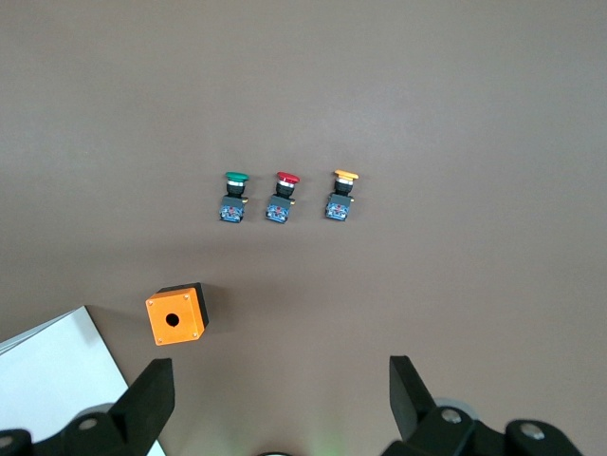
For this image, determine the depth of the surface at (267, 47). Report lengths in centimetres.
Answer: 57.5 cm
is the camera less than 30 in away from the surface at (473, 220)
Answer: Yes
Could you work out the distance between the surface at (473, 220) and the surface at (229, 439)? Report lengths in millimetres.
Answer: 591 mm
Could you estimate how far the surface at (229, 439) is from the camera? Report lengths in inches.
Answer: 26.8 in
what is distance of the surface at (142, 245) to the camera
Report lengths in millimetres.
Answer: 626 mm
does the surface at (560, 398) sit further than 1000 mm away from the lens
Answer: No
